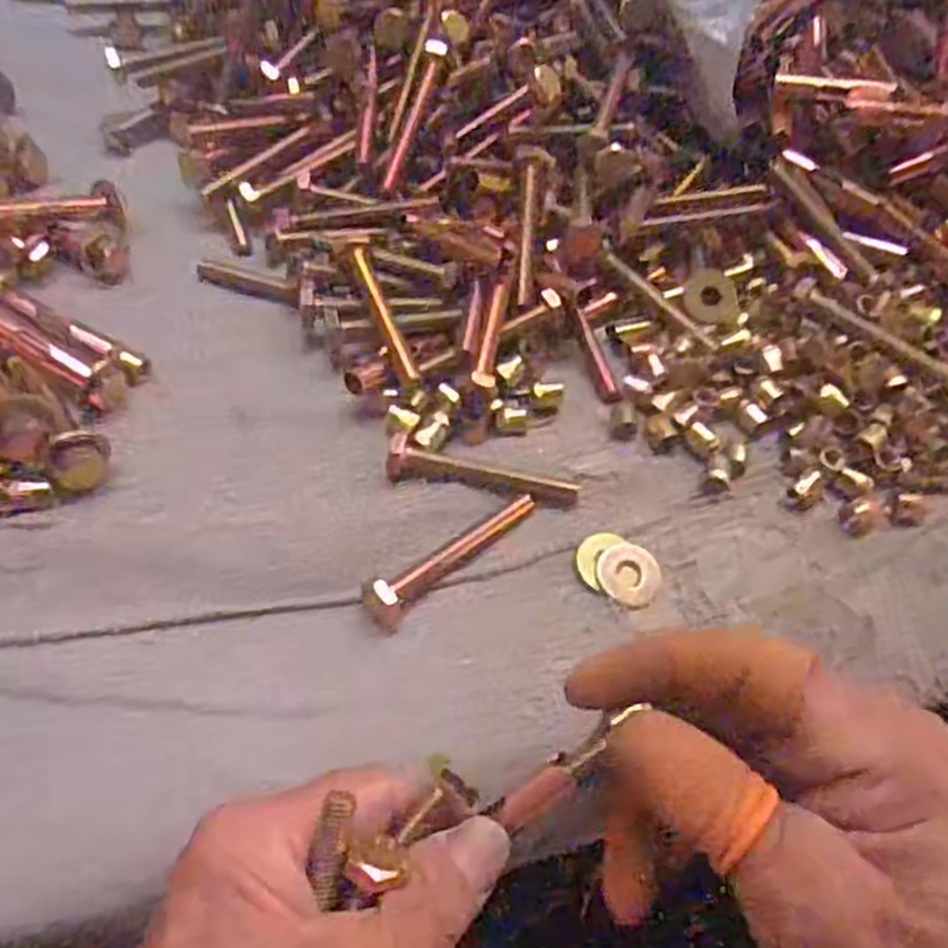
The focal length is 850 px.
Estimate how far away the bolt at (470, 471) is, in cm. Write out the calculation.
Opposite edges: (389, 448), (576, 504)
Real span: about 6.4 cm
Span in the image = sqrt((576 - 389)^2 + (504 - 448)^2) = 195 px
Distance from the camera = focal length * real span / span in the image = 850 * 6.4 / 195 = 27.9 cm
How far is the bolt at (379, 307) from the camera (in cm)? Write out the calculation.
Opposite edges: (349, 241), (415, 387)
Real span: about 5.6 cm
Span in the image = sqrt((415 - 349)^2 + (387 - 241)^2) = 160 px
Distance from the camera = focal length * real span / span in the image = 850 * 5.6 / 160 = 29.8 cm
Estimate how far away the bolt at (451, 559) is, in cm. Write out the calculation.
Opposite edges: (375, 625), (527, 495)
Real span: about 6.1 cm
Span in the image = sqrt((527 - 375)^2 + (625 - 495)^2) = 200 px
Distance from the camera = focal length * real span / span in the image = 850 * 6.1 / 200 = 25.9 cm
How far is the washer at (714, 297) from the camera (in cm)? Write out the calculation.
Opposite edges: (682, 297), (737, 297)
Real span: about 2.1 cm
Span in the image = 737 - 682 = 55 px
Distance from the camera = focal length * real span / span in the image = 850 * 2.1 / 55 = 32.5 cm
